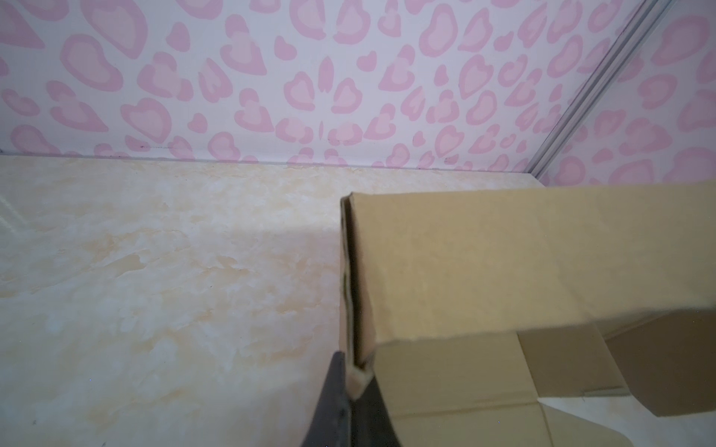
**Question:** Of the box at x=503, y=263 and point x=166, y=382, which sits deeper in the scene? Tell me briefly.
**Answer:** Depth comparison of the box at x=503, y=263 and point x=166, y=382: the farther is point x=166, y=382.

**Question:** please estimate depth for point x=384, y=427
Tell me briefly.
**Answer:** Point x=384, y=427 sits 6.1 cm from the camera.

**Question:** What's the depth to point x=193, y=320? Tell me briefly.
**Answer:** From the viewpoint of this photo, point x=193, y=320 is 27.8 cm away.

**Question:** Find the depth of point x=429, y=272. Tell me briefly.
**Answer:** The range from the camera to point x=429, y=272 is 6.6 cm.

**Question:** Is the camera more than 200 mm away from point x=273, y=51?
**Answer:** Yes

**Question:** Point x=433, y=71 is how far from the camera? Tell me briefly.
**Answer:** Relative to the camera, point x=433, y=71 sits at a depth of 48.6 cm.

